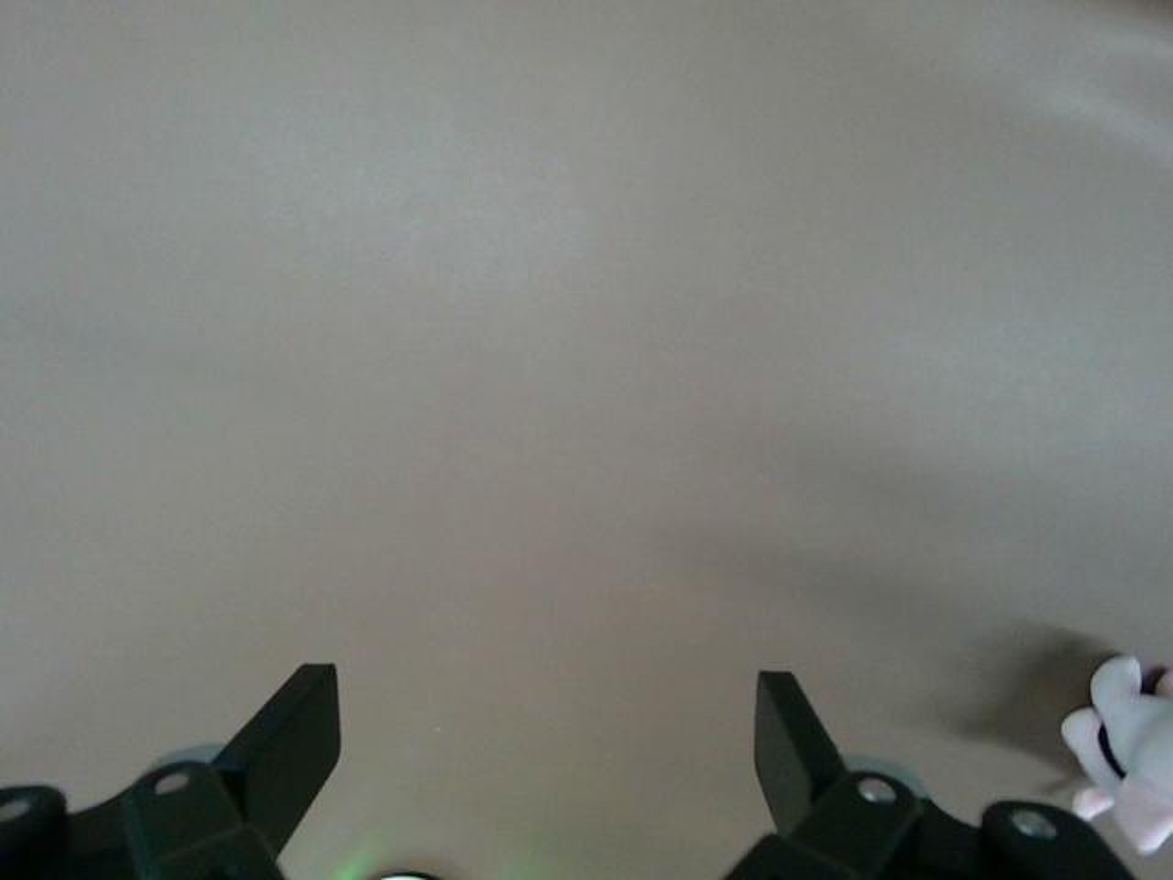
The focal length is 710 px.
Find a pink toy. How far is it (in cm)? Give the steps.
Position in the image: (1122, 737)
Edge pixels: (1117, 657), (1117, 822)
Apparent size = 822 - 657 = 165 px
Actual size ~ 12.6 cm
Distance = focal length * actual size / apparent size = 710 * 12.6 / 165 = 54.2 cm
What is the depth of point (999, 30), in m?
0.521
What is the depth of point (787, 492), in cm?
59.6
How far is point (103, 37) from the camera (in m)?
0.578
